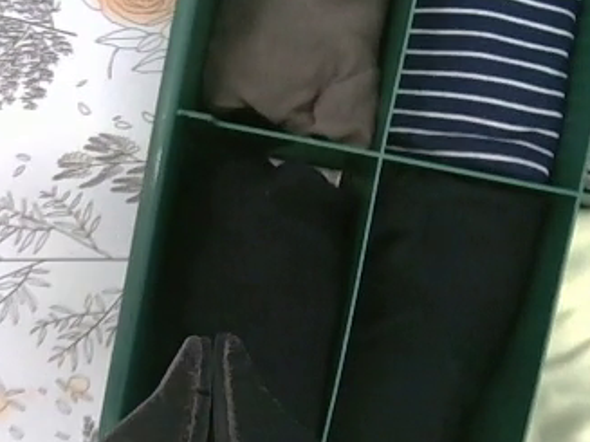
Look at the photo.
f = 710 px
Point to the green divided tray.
column 168, row 183
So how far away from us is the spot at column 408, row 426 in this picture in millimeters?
226
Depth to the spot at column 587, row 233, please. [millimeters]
237
